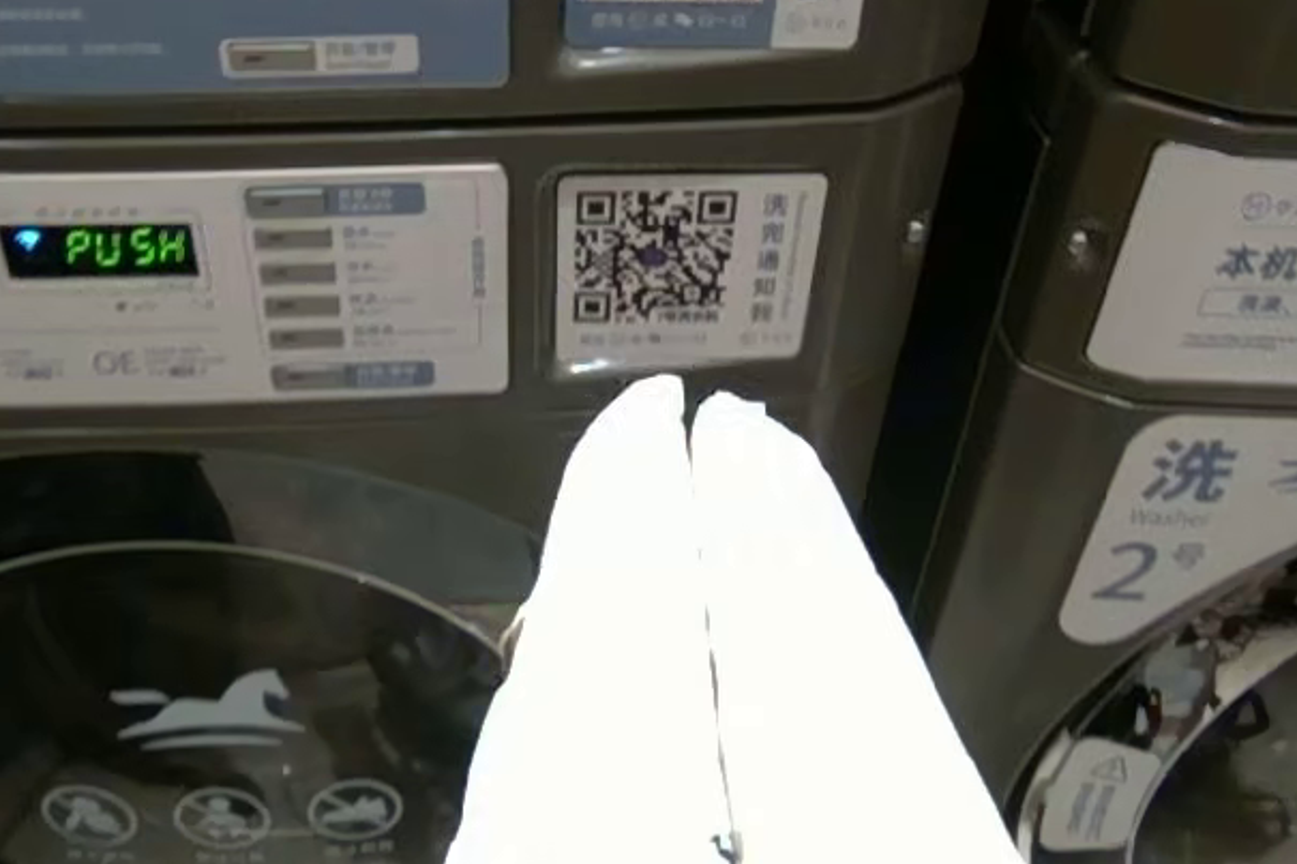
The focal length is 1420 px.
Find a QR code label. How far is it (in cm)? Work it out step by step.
Pixel: (687, 251)
Edge pixels: (558, 275), (813, 272)
Span in the image = √((813 − 558)² + (275 − 272)²) = 255 px
Actual span ≈ 10.0 cm
Distance = focal length × actual span / span in the image = 1420 × 10.0 / 255 = 55.7 cm
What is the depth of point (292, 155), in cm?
49.2
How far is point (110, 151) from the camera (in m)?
0.485
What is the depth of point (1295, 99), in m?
0.498
